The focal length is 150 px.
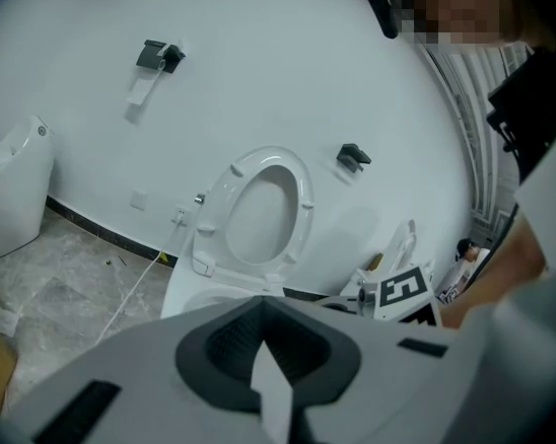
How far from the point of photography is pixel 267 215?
1.702 ft

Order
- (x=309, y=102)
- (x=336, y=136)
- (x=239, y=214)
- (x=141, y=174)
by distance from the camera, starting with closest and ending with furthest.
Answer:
(x=239, y=214) → (x=141, y=174) → (x=309, y=102) → (x=336, y=136)

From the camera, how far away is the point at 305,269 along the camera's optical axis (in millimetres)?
1088

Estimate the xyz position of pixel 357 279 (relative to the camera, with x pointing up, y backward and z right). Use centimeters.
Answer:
(-37.5, -92.5, 52.8)

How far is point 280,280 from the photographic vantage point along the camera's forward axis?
0.51 m

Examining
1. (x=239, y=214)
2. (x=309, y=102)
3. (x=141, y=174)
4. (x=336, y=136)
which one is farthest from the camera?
(x=336, y=136)

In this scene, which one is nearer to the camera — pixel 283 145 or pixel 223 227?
pixel 223 227

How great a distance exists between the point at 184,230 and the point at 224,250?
0.48m

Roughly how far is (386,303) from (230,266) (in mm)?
404

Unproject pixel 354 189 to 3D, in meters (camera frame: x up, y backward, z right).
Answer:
(0.215, -0.950, 0.505)

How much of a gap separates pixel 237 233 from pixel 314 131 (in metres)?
0.68

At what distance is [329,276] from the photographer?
118.3 centimetres

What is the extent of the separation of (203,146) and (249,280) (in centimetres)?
63.0

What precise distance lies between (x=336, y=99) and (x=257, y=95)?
45.0 centimetres

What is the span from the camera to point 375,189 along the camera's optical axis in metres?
1.00

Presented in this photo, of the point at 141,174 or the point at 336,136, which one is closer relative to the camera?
the point at 141,174

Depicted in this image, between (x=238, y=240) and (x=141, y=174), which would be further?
(x=141, y=174)

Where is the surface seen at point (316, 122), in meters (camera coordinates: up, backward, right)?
(0.536, -0.733, 0.212)

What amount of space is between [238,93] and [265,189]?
52.5 centimetres

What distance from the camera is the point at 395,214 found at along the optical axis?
114.9cm

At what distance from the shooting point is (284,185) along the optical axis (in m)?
0.51

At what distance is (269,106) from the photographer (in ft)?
2.12

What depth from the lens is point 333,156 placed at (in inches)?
32.72
